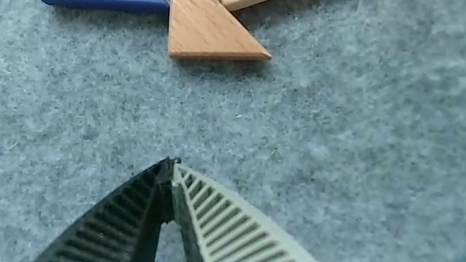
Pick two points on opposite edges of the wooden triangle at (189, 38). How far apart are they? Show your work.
Actual size ≈ 2.4 cm
Opposite edges: (171, 57), (223, 6)
Apparent size = √((223 - 171)² + (57 - 6)²) = 73 px
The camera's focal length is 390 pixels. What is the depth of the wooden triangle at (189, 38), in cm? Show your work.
Depth = focal length × actual size / apparent size = 390 × 2.4 / 73 = 12.8 cm
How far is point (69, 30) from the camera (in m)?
0.146
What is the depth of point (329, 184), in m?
0.129
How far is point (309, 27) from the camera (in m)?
0.135
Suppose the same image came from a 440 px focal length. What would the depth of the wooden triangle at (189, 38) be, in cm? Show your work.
Depth = focal length × actual size / apparent size = 440 × 2.4 / 73 = 14.5 cm
